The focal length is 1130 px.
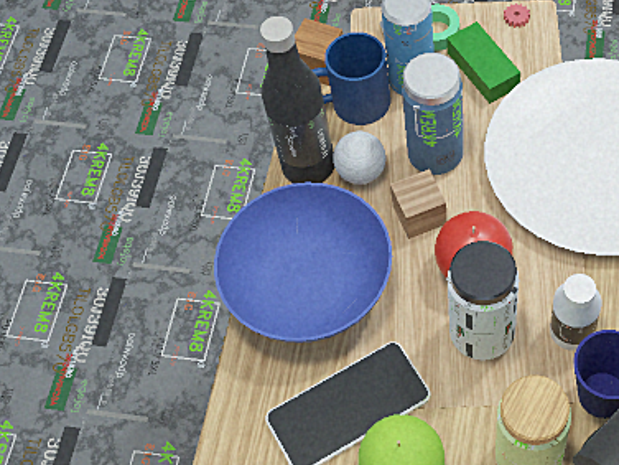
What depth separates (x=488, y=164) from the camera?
1.203 meters

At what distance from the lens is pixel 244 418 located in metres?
1.118

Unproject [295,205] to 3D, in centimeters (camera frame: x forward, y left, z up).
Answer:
(119.1, 1.4, 2.8)

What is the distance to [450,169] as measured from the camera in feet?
3.988

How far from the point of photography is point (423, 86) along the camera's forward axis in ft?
3.637

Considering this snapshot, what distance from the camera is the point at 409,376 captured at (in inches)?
43.57

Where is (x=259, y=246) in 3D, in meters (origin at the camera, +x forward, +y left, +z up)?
(1.190, 0.052, -0.015)

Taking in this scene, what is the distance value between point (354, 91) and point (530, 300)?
0.965 ft

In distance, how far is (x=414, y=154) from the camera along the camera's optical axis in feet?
3.948

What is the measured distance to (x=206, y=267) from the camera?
2.127m

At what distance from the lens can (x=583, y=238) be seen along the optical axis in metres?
1.149

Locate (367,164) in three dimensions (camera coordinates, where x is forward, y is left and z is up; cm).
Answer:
(118.9, -6.2, 7.2)

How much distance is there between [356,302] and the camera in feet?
3.771
